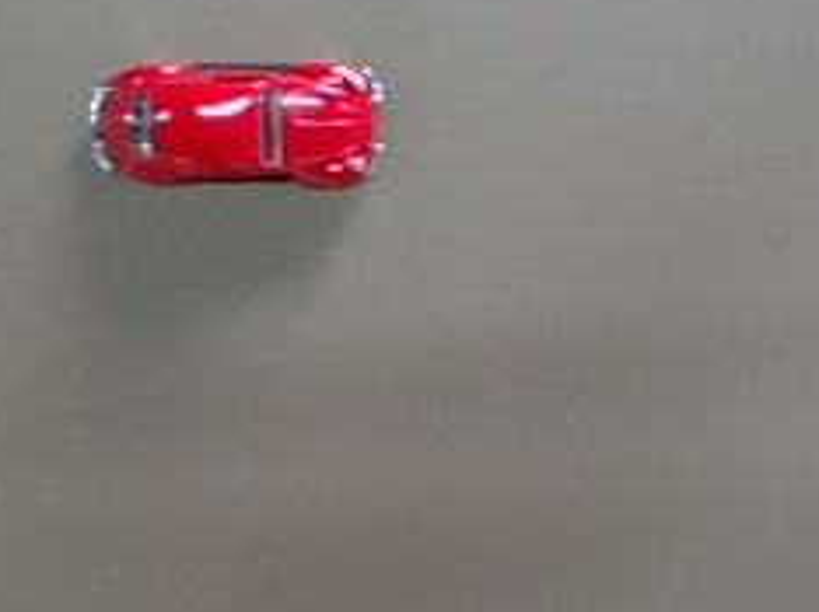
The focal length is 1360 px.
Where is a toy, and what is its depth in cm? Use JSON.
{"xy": [169, 120], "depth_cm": 50.2}
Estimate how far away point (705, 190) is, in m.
0.528
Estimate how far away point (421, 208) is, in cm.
53.6
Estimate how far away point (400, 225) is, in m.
0.537
